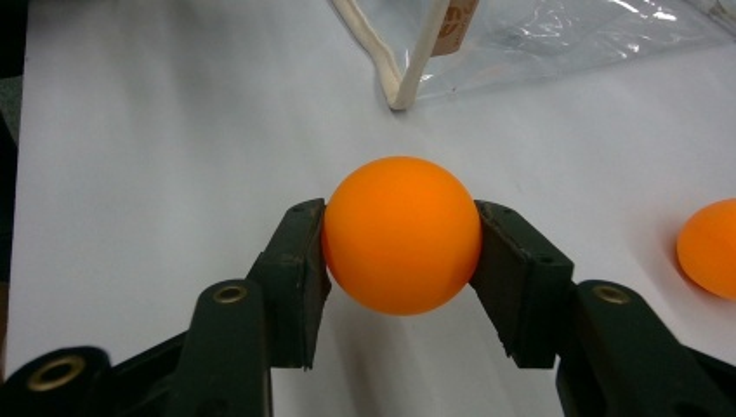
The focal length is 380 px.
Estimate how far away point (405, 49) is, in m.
0.205
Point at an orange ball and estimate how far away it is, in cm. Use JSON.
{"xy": [401, 238], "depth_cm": 7.2}
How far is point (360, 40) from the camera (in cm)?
20.2
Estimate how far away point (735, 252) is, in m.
0.133
